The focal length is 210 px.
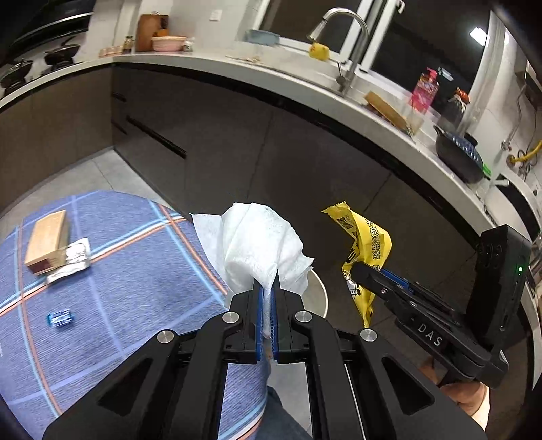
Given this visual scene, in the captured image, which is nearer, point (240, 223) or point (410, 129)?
point (240, 223)

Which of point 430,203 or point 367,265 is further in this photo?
point 430,203

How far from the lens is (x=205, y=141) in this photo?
27.11 inches

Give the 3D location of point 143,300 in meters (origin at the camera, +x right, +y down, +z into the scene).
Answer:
(-0.161, 0.097, 0.228)

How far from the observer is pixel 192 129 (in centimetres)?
69.4

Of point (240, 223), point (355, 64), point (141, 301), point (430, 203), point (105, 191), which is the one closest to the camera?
point (240, 223)

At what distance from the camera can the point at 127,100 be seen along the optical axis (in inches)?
34.06

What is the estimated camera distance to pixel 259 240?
12.9cm

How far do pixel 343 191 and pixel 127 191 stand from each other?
1208 millimetres

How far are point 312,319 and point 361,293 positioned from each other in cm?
12.4

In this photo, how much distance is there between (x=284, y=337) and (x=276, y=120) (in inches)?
21.34

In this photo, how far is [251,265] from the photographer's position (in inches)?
4.36

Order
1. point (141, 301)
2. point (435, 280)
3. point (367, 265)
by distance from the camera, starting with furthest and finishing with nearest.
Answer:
1. point (435, 280)
2. point (141, 301)
3. point (367, 265)

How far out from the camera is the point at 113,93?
3.037 feet

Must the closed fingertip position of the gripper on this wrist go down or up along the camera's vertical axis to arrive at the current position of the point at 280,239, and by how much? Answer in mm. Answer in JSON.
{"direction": "up", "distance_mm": 26}

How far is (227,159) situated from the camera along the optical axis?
673 millimetres

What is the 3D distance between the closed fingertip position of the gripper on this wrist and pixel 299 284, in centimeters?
2.4

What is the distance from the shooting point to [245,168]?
2.136 feet

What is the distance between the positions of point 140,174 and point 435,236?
1.499 meters

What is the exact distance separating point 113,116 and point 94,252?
143.8cm

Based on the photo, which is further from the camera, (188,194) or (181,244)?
(188,194)

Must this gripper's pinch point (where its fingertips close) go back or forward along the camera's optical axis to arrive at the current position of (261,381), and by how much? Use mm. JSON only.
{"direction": "forward", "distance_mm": 74}

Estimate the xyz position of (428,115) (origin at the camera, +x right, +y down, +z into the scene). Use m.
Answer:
(0.794, -0.546, 0.670)

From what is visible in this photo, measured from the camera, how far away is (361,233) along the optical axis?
16.8 cm

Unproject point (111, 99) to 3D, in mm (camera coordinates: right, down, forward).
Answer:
(-1100, -919, 970)

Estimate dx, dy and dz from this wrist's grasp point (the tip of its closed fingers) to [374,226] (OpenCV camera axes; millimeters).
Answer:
(96, -35, 36)

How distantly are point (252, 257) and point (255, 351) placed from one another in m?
0.059
